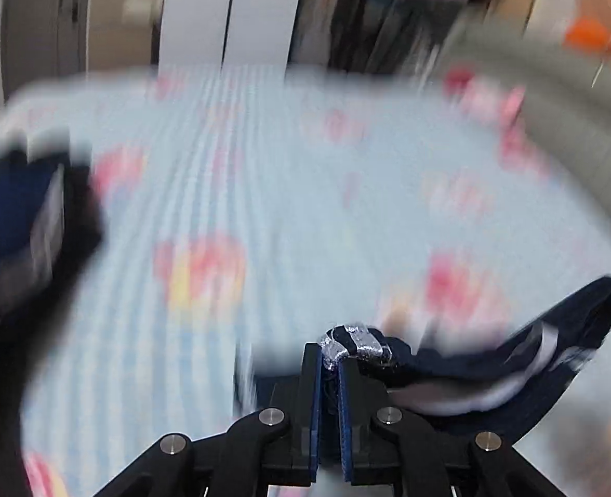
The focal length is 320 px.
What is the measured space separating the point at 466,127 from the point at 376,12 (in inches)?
55.96

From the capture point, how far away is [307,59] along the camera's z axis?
1.811 m

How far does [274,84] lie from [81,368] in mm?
1189

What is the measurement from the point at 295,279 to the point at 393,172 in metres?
0.423

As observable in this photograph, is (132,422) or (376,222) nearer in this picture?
(132,422)

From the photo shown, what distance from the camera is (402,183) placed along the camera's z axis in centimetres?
65.9

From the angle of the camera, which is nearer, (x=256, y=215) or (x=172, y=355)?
(x=172, y=355)

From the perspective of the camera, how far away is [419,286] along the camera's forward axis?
41.4cm

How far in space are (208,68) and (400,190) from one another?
1.659 meters

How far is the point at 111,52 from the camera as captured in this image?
4.906ft

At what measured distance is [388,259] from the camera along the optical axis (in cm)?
44.9

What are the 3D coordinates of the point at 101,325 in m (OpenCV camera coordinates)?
(-0.221, 0.077, 0.284)

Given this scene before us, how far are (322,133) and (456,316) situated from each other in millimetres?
618

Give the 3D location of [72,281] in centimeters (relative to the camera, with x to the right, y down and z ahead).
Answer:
(-29.4, 3.5, 32.2)

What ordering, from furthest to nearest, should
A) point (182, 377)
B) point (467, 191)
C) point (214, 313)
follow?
point (467, 191) > point (214, 313) > point (182, 377)

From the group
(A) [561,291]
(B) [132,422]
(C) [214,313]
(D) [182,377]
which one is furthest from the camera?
(A) [561,291]

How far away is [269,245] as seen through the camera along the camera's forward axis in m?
0.439

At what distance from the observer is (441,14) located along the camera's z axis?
5.299 ft

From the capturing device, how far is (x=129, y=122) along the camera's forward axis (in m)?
0.769

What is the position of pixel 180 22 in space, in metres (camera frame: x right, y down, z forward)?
(-0.771, -1.365, 1.453)

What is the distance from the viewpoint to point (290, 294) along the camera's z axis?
37.1 cm

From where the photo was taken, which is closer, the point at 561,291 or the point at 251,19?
the point at 561,291

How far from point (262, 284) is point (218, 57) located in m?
1.827
